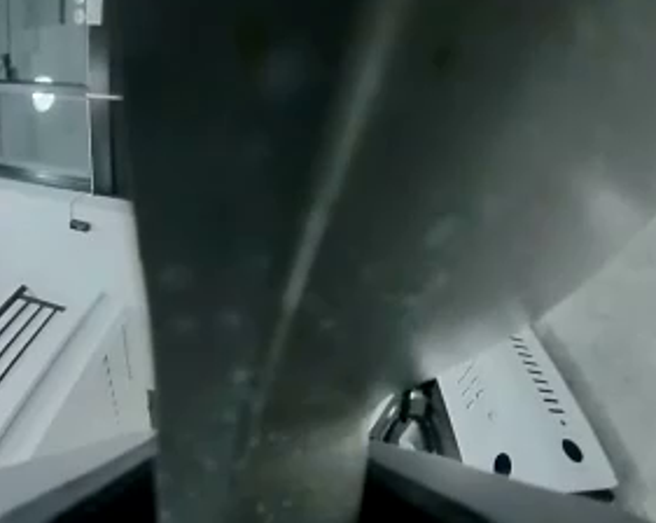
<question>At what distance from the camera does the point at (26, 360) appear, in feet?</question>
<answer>7.0 feet</answer>
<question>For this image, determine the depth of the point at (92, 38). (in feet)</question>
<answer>6.7 feet</answer>
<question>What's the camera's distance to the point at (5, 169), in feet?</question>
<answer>8.8 feet</answer>
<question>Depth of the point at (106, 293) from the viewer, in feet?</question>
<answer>10.0 feet</answer>
